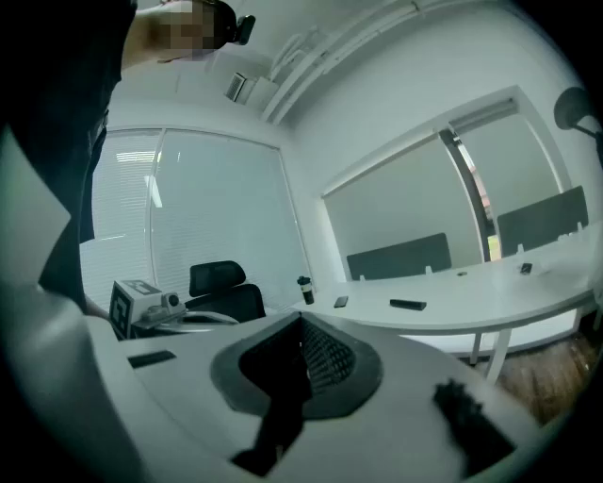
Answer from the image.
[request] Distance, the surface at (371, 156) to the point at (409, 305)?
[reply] Approximately 110.3 cm.
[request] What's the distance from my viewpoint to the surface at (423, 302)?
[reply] Approximately 47.5 cm.
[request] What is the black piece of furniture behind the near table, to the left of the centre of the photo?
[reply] An office chair
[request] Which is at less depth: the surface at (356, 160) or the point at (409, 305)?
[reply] The point at (409, 305).
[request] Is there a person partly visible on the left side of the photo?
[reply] Yes
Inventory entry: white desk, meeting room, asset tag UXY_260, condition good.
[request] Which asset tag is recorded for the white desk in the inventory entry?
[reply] UXY_260
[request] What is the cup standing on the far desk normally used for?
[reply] Holding a drink
